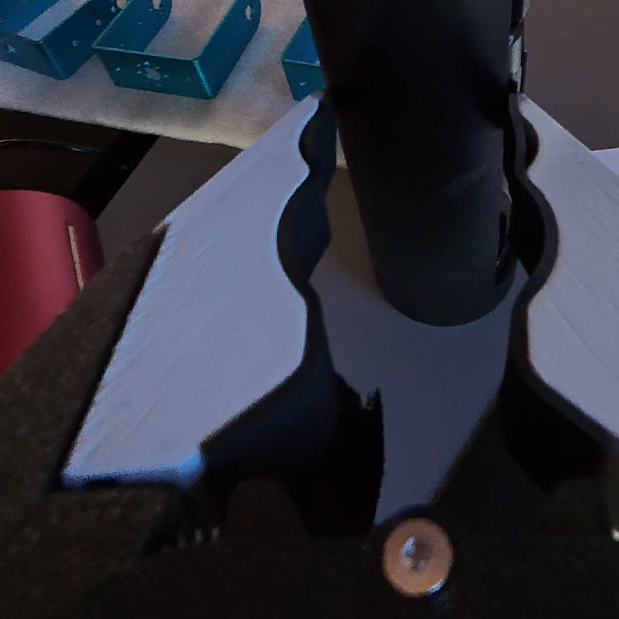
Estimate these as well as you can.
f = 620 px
how far between the point at <259, 429> and the plastic cylinder at <407, 10>
Tell me briefly.
approx 75 millimetres

The plastic cylinder at <407, 10> — depth? Tell me briefly.
Its depth is about 102 millimetres.

how far away is the point at <259, 429> from the camera in this shot
Tell me briefly.
That's 73 millimetres.

Give me the range from the camera to the point at <464, 29>. Tell me briefly.
Its depth is about 106 millimetres.

Can you tell how far the point at <117, 555> is from the camera? Tell me briefly.
Close to 66 millimetres.

What's the straight distance from the point at <97, 550> over to the point at <103, 396>? Tell me briefly.
I'd say 17 millimetres.

